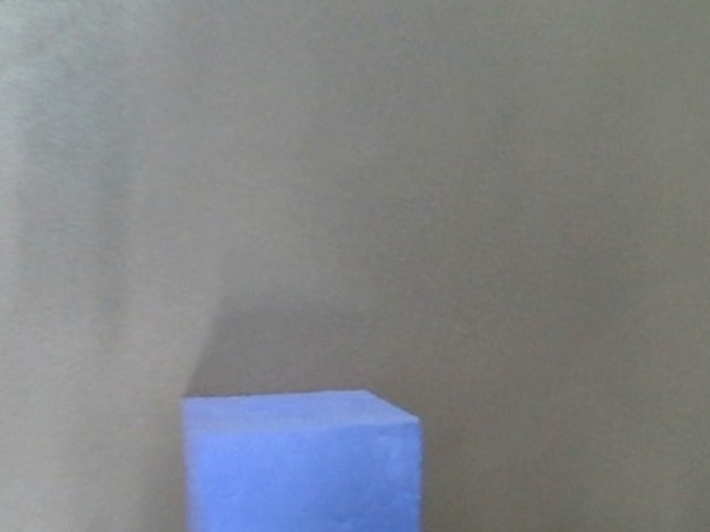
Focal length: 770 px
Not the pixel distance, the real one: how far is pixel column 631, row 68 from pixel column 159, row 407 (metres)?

It's about 0.203 metres.

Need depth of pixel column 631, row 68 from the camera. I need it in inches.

Close to 11.4 inches.

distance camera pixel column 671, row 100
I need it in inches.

Maybe 11.5 inches.

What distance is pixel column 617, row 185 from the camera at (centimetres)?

Pixel column 617, row 185 sits about 28.8 centimetres away.

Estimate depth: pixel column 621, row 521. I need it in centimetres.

Roughly 28.8 centimetres.

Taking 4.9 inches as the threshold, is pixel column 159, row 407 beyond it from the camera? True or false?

True.

